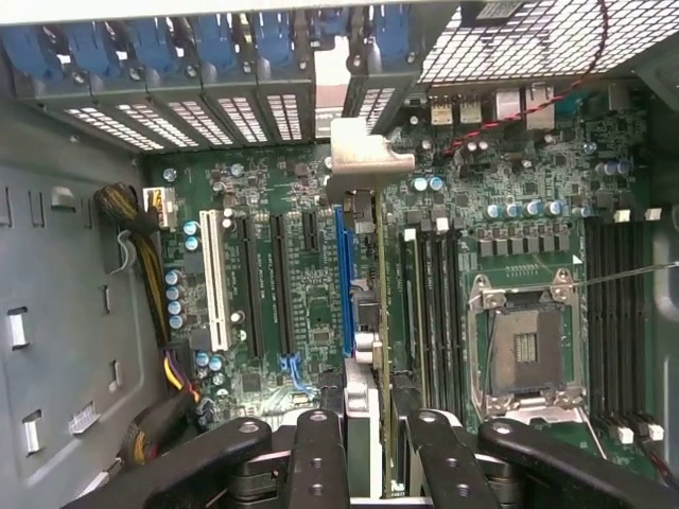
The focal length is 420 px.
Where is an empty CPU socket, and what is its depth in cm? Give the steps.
Position in the image: (527, 345)
Edge pixels: (526, 308), (527, 393)
Size in pixels = √((527 - 526)² + (393 - 308)²) = 85 px
Actual size ≈ 5.7 cm
Depth = focal length · actual size / size in pixels = 420 · 5.7 / 85 = 28.2 cm
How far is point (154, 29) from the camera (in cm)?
13.4
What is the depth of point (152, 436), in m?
0.20
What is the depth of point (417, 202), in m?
0.27
